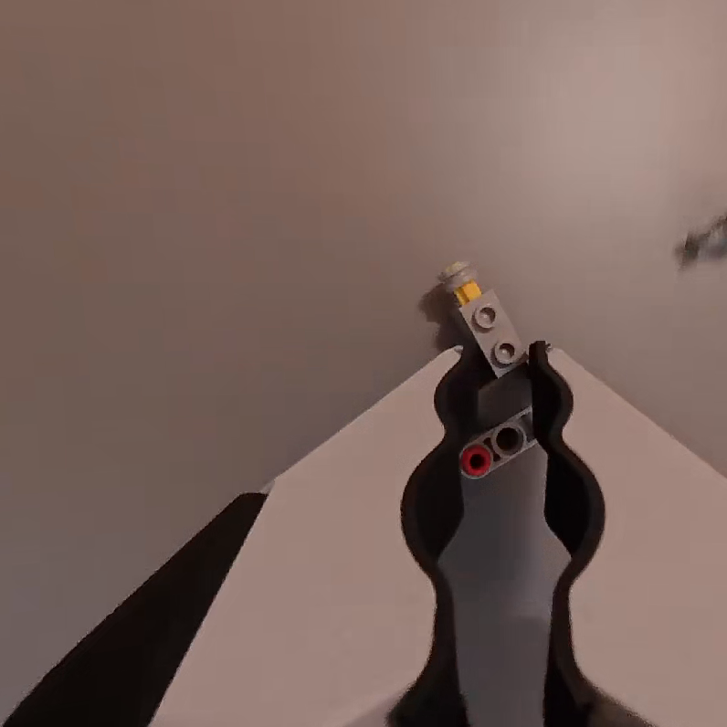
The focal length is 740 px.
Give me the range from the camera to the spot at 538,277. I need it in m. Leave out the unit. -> 0.157
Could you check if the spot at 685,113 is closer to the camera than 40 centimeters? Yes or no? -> Yes.
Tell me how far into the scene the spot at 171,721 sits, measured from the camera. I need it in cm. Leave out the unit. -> 6.9
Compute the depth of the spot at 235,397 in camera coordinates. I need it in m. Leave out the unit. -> 0.155
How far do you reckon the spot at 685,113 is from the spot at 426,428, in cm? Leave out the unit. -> 10.6
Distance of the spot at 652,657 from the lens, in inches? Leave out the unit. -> 2.6
